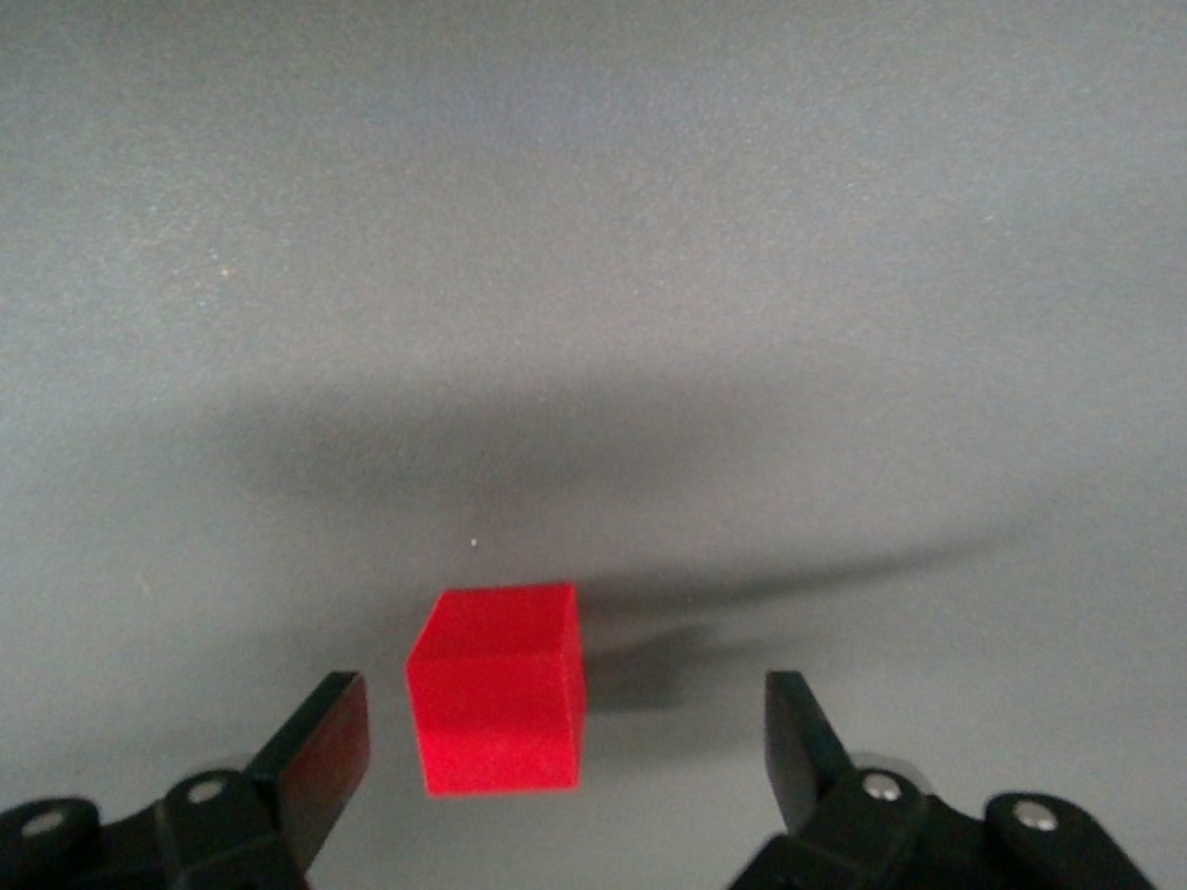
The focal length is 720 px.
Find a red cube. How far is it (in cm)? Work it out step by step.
Location: (496, 677)
Endpoints: (490, 590), (502, 792)
Span in the image = √((502 − 490)² + (792 − 590)²) = 202 px
True span ≈ 4.6 cm
Distance = focal length × true span ÷ span in the image = 720 × 4.6 ÷ 202 = 16.4 cm
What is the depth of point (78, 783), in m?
0.20
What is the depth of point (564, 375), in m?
0.17
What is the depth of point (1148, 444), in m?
0.17
